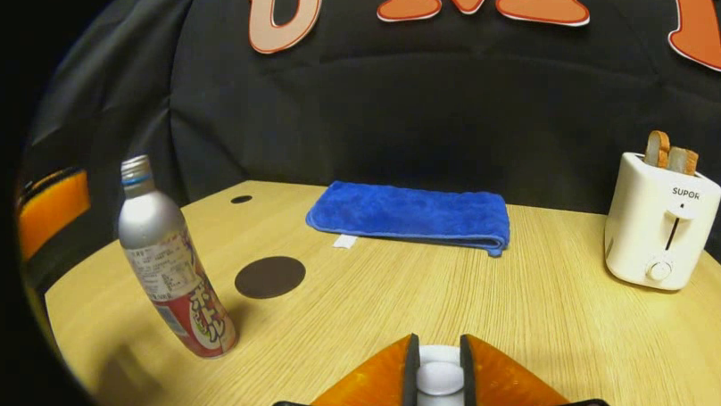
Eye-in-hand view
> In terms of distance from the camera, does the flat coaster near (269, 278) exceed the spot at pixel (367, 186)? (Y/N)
N
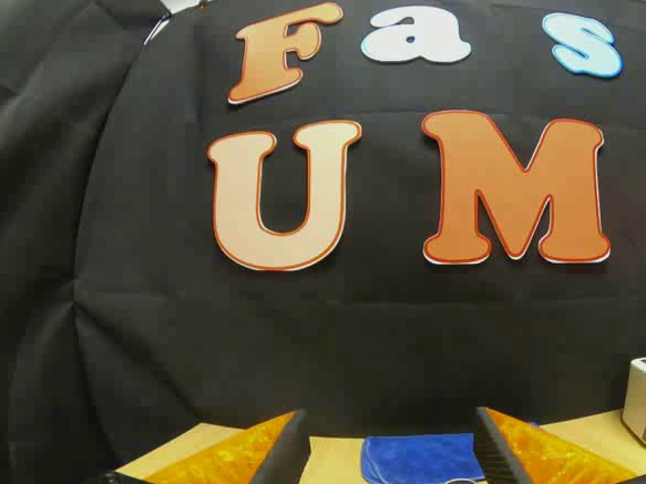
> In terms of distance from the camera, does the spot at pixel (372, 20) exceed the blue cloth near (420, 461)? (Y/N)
Y
